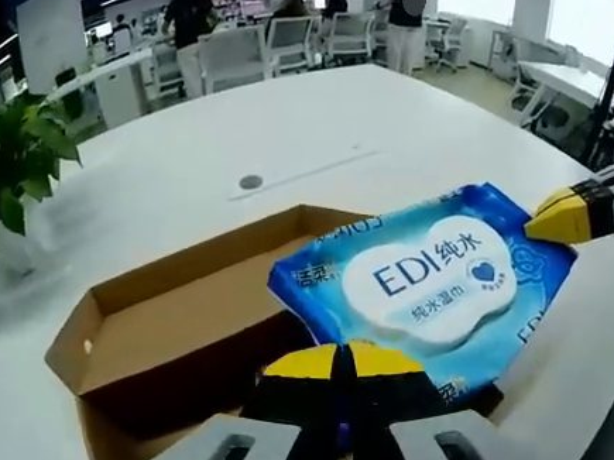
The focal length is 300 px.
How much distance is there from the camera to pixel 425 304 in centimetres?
13.5

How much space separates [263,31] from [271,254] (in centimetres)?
195.1

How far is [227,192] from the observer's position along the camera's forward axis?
48.1 cm

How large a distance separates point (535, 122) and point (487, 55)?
3008 mm

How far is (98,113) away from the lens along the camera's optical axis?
124.48 inches

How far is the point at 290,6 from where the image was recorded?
6.782ft

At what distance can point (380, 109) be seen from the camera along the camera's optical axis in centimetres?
69.7

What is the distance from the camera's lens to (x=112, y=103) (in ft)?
7.341

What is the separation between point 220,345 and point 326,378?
14.4cm

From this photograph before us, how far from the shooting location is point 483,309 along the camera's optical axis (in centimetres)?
13.0

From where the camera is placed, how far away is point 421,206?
181 millimetres

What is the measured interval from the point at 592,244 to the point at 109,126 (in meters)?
3.337

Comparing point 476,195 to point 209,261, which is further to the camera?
point 209,261

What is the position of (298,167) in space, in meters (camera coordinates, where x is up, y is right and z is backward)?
(0.110, -0.016, -0.519)

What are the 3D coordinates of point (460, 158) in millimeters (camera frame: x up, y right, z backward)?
(137, 296, -512)

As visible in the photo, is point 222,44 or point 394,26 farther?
point 394,26

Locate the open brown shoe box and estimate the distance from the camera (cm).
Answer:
[153,335], 24.1 cm

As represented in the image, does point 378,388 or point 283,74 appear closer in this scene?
point 378,388
